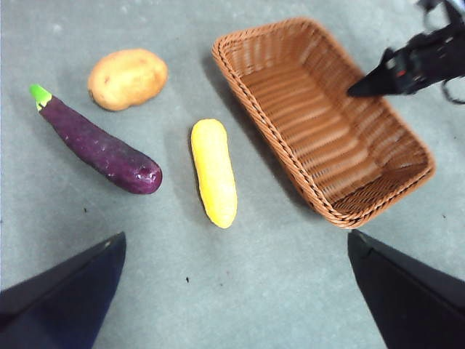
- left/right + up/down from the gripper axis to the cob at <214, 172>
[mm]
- Shift 25 mm left and 52 mm down.
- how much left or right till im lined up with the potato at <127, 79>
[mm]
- 123 mm left or so.
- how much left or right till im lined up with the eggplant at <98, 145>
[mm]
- 141 mm left or so.
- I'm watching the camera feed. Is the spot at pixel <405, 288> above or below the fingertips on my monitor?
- In the photo, the spot at pixel <405, 288> is below the fingertips.
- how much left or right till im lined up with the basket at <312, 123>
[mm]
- 110 mm right or so.
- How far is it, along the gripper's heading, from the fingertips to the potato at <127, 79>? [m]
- 0.267 m forward.
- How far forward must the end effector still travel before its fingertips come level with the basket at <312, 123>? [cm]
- 36.8 cm from the fingertips.
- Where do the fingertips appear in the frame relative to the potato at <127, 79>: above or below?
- In the frame, the fingertips are below the potato at <127, 79>.
